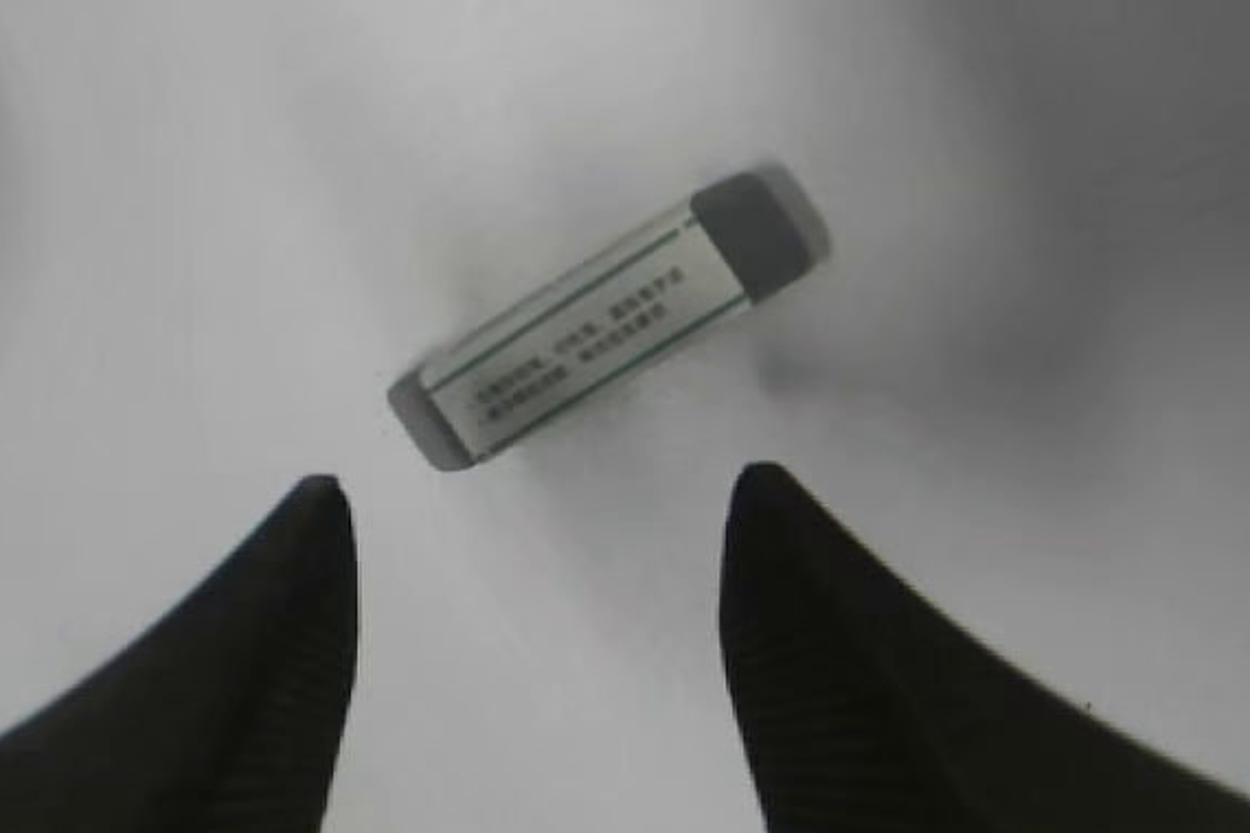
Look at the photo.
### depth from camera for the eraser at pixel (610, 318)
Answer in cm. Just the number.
14.4

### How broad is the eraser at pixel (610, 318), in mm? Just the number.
16

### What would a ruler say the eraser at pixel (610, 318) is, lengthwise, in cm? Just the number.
6.6

